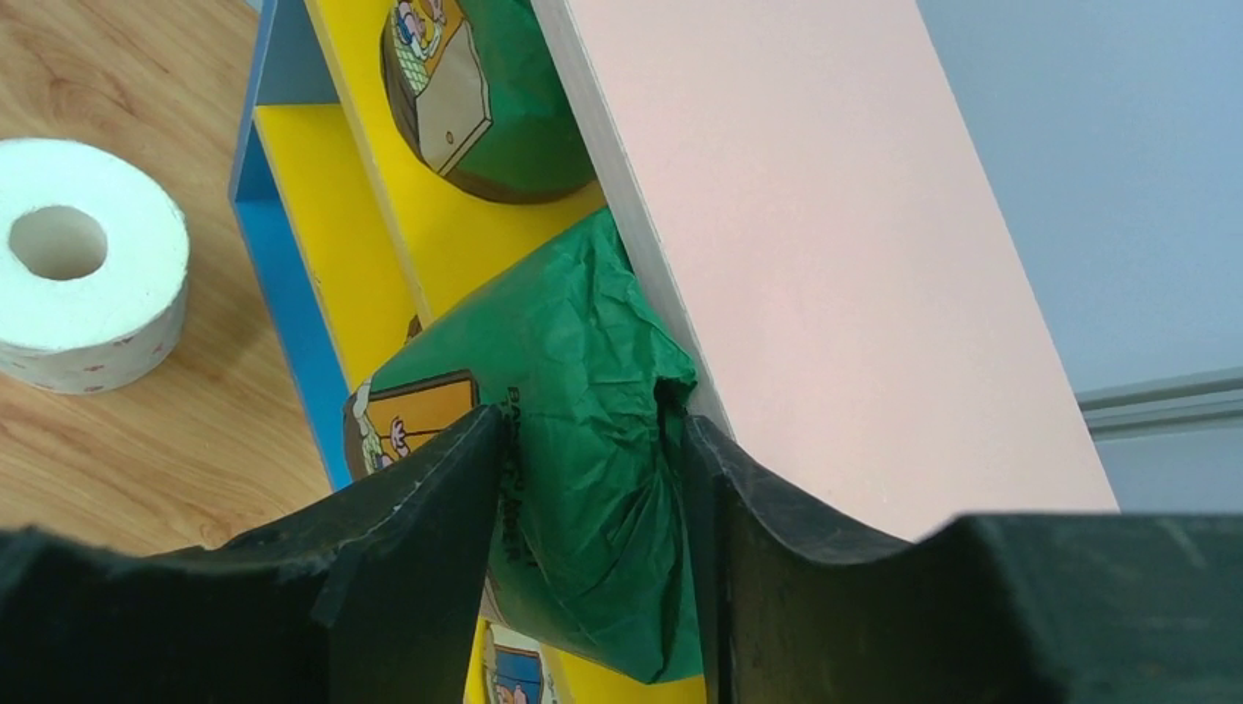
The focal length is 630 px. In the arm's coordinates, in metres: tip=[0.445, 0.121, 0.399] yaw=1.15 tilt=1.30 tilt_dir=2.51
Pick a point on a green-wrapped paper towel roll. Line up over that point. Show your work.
Green-wrapped paper towel roll: pixel (587, 338)
Going straight down, the gripper lands at: (590, 424)
Gap right in the image ≈ -0.010 m
Gap up in the image ≈ 0.017 m
Image right, in the arm's axes = (cos(yaw), sin(yaw)) = (cos(1.15), sin(1.15)) = (0.408, 0.913)
Image up, in the arm's axes = (-sin(yaw), cos(yaw)) = (-0.913, 0.408)
Move = gap right × image right + gap up × image up = -0.010 × (0.408, 0.913) + 0.017 × (-0.913, 0.408) = (-0.020, -0.002) m
New position = tip + move = (0.445, 0.121) + (-0.020, -0.002) = (0.425, 0.119) m
Length of the move = √((-0.020)² + (-0.002)²) = 0.02010 m
Lined up already (within 0.02 m)? 0.02010 ≥ 0.02, so no
